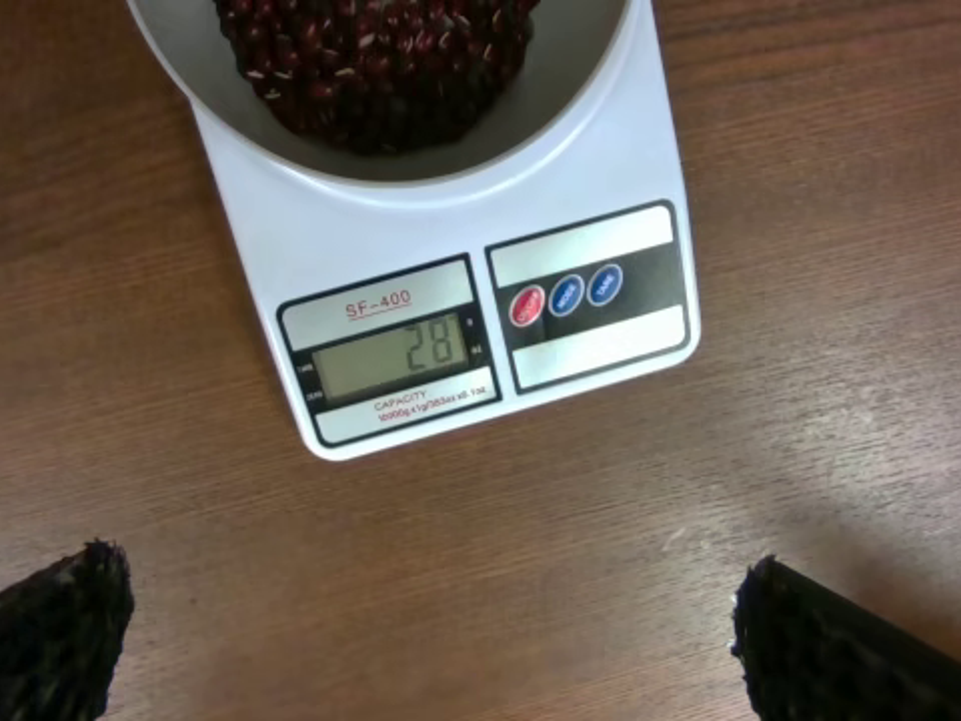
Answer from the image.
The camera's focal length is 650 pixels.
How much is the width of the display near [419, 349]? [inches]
0.7 inches
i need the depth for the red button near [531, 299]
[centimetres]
22.9 centimetres
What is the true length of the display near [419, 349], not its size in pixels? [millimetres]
52 millimetres
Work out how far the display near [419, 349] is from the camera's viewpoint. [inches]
9.0 inches
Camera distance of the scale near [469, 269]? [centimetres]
22.3 centimetres
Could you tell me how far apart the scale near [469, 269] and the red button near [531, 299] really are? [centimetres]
2.5 centimetres
